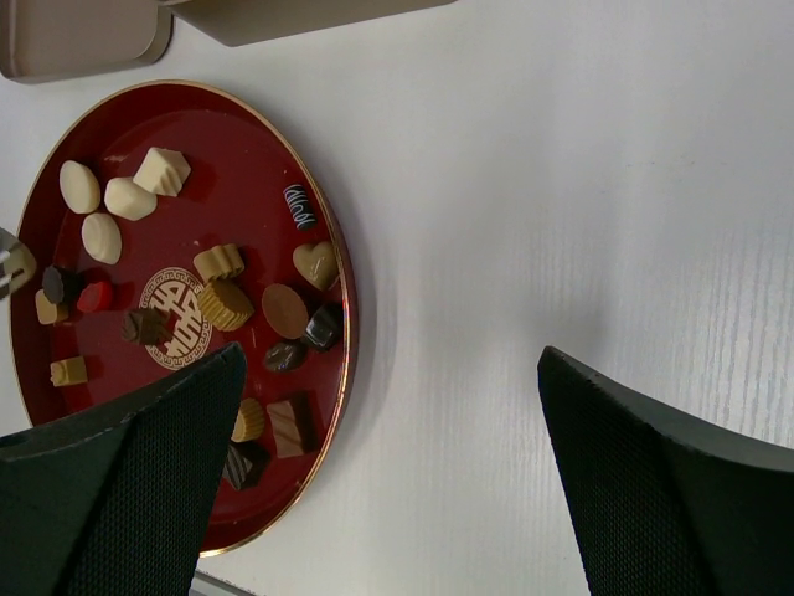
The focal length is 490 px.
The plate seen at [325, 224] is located 14.6 cm from the end effector's fingertips.
